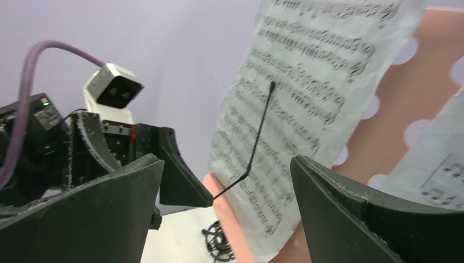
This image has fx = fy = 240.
### Up or down: where is the page at (328, 44) in the image relative to the microphone at (245, 175)? Answer in JSON.
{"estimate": "up"}

### Are the gripper's fingertips right or left of the microphone at (245, 175) from this viewpoint? Answer in JSON.
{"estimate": "left"}

### After the gripper moves 20 centimetres in its pointing direction, are the fingertips beyond the point level with the page at (328, 44)? Answer in JSON.
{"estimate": true}

### I'm trying to figure out the layout here. Is the page at (328, 44) on the left or the right of the microphone at (245, 175) in the photo? Answer in JSON.
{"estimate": "right"}

